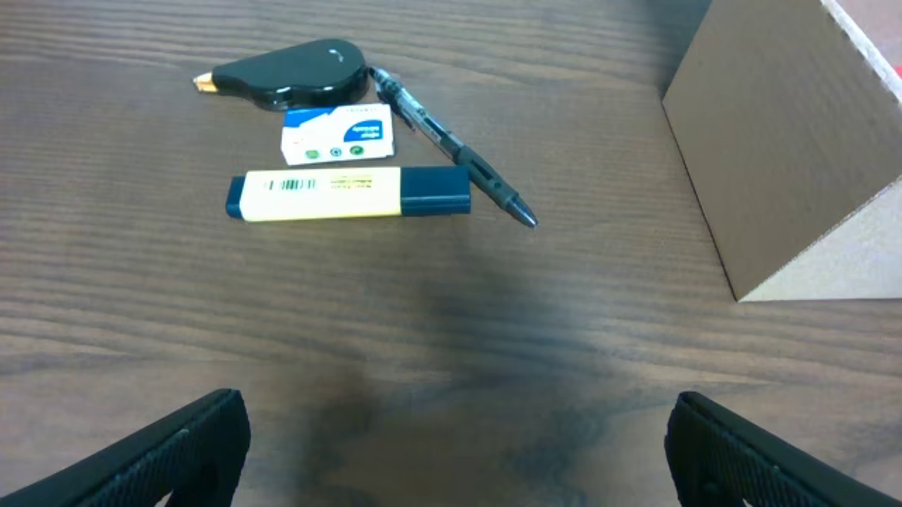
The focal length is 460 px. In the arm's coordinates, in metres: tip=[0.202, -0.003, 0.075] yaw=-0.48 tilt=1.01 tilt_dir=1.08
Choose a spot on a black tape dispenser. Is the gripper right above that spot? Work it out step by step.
Black tape dispenser: pixel (307, 75)
Where the gripper would land: (444, 469)
Error right in the image ≈ -0.081 m
Error up in the image ≈ 0.196 m
Image right, in the arm's axes = (cos(yaw), sin(yaw)) = (cos(-0.48), sin(-0.48)) = (0.887, -0.462)
Image up, in the arm's axes = (-sin(yaw), cos(yaw)) = (0.462, 0.887)
Move = error right × image right + error up × image up = -0.081 × (0.887, -0.462) + 0.196 × (0.462, 0.887) = (0.019, 0.211) m
Goal = tip + move = (0.202, -0.003) + (0.019, 0.211) = (0.221, 0.208) m
Length of the move = √(0.019² + 0.211²) = 0.212 m
Lined up (within 0.02 m)? 0.212 ≥ 0.02, so no
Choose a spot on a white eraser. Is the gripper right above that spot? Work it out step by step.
White eraser: pixel (330, 134)
Where the gripper would land: (444, 469)
Error right in the image ≈ -0.062 m
Error up in the image ≈ 0.152 m
Image right, in the arm's axes = (cos(yaw), sin(yaw)) = (cos(-0.48), sin(-0.48)) = (0.887, -0.462)
Image up, in the arm's axes = (-sin(yaw), cos(yaw)) = (0.462, 0.887)
Move = error right × image right + error up × image up = -0.062 × (0.887, -0.462) + 0.152 × (0.462, 0.887) = (0.015, 0.163) m
Goal = tip + move = (0.202, -0.003) + (0.015, 0.163) = (0.217, 0.160) m
Length of the move = √(0.015² + 0.163²) = 0.164 m
Lined up (within 0.02 m)? 0.164 ≥ 0.02, so no
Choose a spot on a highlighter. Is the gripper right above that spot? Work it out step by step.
Highlighter: pixel (307, 195)
Where the gripper would land: (444, 469)
Error right in the image ≈ -0.068 m
Error up in the image ≈ 0.115 m
Image right, in the arm's axes = (cos(yaw), sin(yaw)) = (cos(-0.48), sin(-0.48)) = (0.887, -0.462)
Image up, in the arm's axes = (-sin(yaw), cos(yaw)) = (0.462, 0.887)
Move = error right × image right + error up × image up = -0.068 × (0.887, -0.462) + 0.115 × (0.462, 0.887) = (-0.007, 0.133) m
Goal = tip + move = (0.202, -0.003) + (-0.007, 0.133) = (0.195, 0.130) m
Length of the move = √((-0.007)² + 0.133²) = 0.133 m
Lined up (within 0.02 m)? 0.133 ≥ 0.02, so no
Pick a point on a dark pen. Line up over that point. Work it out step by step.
Dark pen: pixel (409, 107)
Where the gripper would land: (444, 469)
Error right in the image ≈ -0.024 m
Error up in the image ≈ 0.183 m
Image right, in the arm's axes = (cos(yaw), sin(yaw)) = (cos(-0.48), sin(-0.48)) = (0.887, -0.462)
Image up, in the arm's axes = (-sin(yaw), cos(yaw)) = (0.462, 0.887)
Move = error right × image right + error up × image up = -0.024 × (0.887, -0.462) + 0.183 × (0.462, 0.887) = (0.063, 0.173) m
Goal = tip + move = (0.202, -0.003) + (0.063, 0.173) = (0.265, 0.170) m
Length of the move = √(0.063² + 0.173²) = 0.184 m
Lined up before the move (within 0.02 m)? 0.184 ≥ 0.02, so no
